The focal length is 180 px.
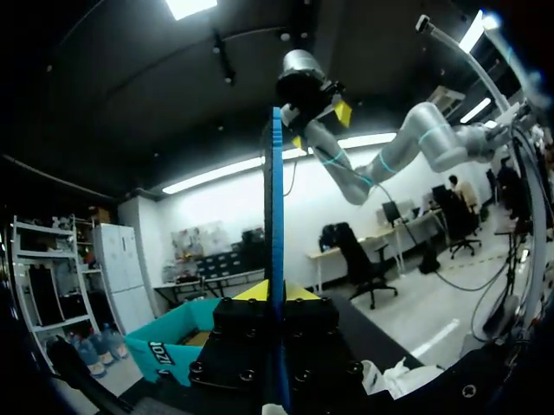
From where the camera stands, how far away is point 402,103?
120.80 inches

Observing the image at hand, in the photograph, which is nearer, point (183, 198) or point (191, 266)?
point (191, 266)

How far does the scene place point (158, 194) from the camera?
3.441 meters

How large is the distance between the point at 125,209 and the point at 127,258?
1.181 metres

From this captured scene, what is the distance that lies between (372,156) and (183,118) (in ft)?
12.295

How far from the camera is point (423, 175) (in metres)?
3.297

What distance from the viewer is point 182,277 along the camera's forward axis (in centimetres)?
289.8

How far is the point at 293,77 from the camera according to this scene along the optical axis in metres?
0.278

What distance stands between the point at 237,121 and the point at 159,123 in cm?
141.9

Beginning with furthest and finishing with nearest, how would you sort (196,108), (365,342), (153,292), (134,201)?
(134,201)
(153,292)
(196,108)
(365,342)

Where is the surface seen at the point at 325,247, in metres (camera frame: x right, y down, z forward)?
(0.774, 0.581, 2.885)

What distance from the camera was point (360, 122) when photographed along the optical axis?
3147 mm

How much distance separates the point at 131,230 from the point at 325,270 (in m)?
3.679

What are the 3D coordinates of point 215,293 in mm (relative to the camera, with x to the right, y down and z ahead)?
(-1117, 1455, 2907)

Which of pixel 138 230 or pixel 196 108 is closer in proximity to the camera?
pixel 196 108

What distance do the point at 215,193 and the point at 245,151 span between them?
3.371ft

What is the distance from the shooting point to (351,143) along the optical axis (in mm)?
3189

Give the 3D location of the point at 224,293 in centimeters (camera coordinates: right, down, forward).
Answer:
(-100.3, 154.1, 311.9)

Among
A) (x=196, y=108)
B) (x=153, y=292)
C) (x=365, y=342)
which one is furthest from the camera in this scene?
(x=153, y=292)

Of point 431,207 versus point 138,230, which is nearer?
point 138,230

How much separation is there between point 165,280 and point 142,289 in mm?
637

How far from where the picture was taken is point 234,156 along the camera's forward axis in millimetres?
3166

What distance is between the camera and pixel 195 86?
1.912 metres
